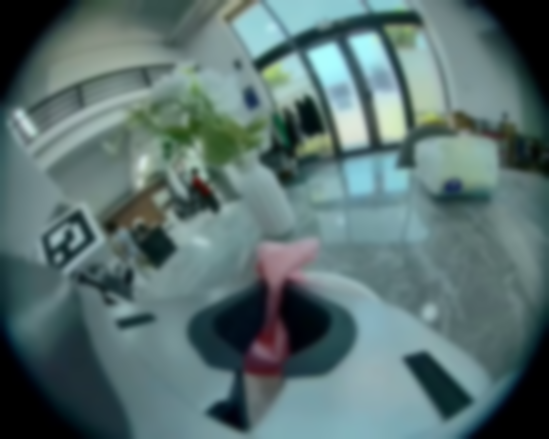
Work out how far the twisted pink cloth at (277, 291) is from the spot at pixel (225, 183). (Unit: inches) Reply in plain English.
They're about 139.9 inches apart.
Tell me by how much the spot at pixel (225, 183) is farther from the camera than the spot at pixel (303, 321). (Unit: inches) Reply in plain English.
125.7 inches.
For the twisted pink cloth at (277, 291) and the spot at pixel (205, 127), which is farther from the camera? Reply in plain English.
The spot at pixel (205, 127) is farther.
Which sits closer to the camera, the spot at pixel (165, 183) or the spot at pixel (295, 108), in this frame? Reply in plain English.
The spot at pixel (295, 108) is closer to the camera.
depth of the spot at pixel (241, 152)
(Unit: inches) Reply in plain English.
Roughly 6.1 inches.
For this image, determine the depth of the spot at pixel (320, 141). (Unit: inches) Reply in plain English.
Roughly 97.7 inches.
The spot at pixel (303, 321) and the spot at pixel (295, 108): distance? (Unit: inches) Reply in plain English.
roughly 113.6 inches
